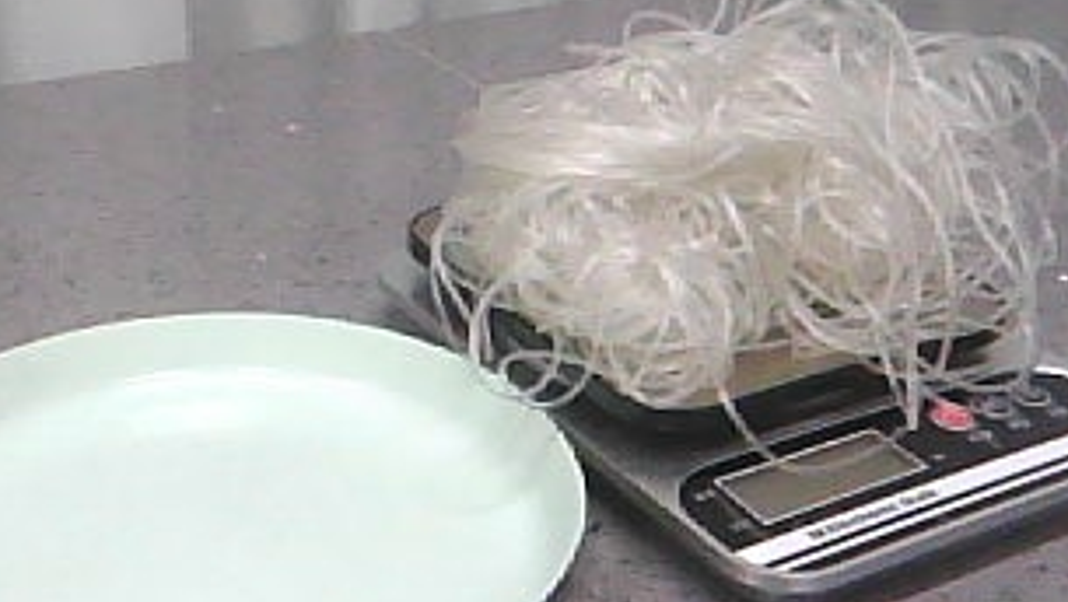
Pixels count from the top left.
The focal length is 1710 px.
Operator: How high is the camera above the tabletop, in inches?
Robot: The camera is at 9.8 inches.
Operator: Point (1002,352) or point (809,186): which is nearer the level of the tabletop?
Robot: Point (1002,352) is lower.
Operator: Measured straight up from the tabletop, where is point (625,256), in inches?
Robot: Its height is 2.8 inches.
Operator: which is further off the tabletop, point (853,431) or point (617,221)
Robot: Point (617,221) is higher.
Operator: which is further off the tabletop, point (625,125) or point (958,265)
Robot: It's point (625,125).
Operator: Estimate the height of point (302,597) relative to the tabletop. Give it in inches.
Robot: Its height is 0.0 inches.
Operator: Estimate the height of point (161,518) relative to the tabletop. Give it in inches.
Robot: It's 0.0 inches up.
